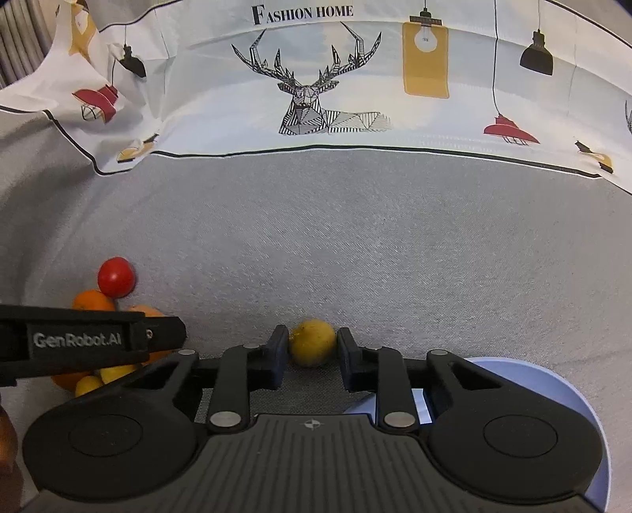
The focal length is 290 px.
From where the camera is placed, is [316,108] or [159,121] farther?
[159,121]

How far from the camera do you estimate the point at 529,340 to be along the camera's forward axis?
15.5cm

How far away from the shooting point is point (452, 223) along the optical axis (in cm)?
21.3

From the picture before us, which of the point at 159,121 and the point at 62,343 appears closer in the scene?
the point at 62,343

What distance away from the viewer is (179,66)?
326mm

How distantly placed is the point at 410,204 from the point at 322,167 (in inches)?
3.44

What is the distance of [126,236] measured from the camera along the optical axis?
237mm

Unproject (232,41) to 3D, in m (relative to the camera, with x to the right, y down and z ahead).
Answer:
(-0.104, -0.306, 0.302)

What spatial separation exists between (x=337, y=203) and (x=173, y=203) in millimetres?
151

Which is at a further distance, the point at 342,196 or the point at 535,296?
the point at 342,196

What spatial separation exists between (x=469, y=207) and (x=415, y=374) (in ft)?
0.61

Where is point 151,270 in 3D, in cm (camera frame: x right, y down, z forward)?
(-12.6, 0.0, 21.4)

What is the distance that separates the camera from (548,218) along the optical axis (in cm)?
20.6

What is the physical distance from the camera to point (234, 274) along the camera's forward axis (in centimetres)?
20.7

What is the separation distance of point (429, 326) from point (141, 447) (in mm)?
166

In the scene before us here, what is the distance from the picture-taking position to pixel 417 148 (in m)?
0.27

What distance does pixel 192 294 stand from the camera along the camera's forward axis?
0.655 ft

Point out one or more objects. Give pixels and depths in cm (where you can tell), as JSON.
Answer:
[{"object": "light blue plate", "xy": [561, 379]}, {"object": "single yellow fruit", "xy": [312, 342], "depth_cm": 14.3}]
